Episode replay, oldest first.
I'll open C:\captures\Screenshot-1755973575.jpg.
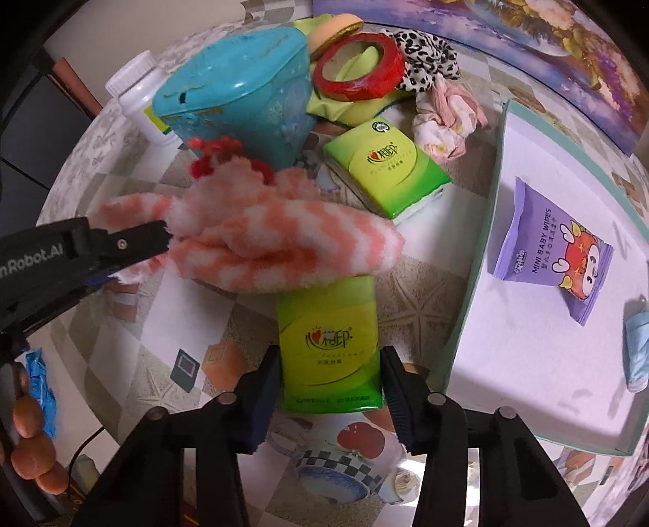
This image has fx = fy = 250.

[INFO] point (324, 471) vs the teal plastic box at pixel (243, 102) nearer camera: The teal plastic box at pixel (243, 102).
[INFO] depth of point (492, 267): 12.6 cm.
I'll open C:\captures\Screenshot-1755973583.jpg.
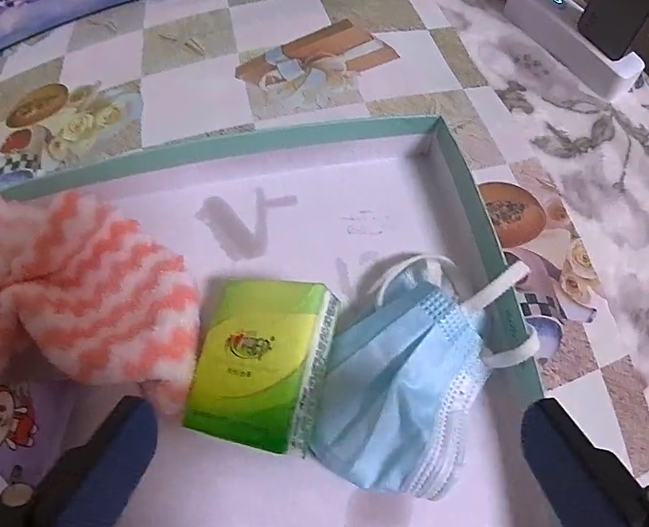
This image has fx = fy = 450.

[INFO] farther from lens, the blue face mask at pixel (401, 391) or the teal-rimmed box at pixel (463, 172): The teal-rimmed box.
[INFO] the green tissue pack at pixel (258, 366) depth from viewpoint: 15.7 cm.
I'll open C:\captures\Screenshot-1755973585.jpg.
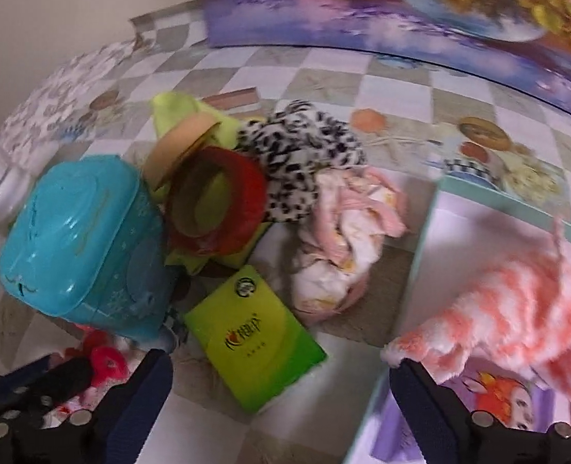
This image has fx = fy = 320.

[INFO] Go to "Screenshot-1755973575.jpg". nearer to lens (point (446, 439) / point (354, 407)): Point (446, 439).
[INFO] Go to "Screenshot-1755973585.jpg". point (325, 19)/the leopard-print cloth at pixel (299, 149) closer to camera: The leopard-print cloth at pixel (299, 149).
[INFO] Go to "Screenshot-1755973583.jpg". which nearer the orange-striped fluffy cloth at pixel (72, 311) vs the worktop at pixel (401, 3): The orange-striped fluffy cloth.
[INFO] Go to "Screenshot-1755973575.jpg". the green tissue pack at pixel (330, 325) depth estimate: 10.9 cm.
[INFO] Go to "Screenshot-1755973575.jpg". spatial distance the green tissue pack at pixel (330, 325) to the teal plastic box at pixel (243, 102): 10.9 cm.
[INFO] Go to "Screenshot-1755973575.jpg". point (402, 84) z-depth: 11.7 cm.
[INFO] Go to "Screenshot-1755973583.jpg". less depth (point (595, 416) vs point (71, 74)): Point (595, 416).
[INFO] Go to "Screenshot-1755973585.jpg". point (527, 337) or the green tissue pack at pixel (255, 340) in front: Point (527, 337).
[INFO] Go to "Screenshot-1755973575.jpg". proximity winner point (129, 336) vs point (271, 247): Point (271, 247).
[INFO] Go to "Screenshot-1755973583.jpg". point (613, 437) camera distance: 17.3 cm.
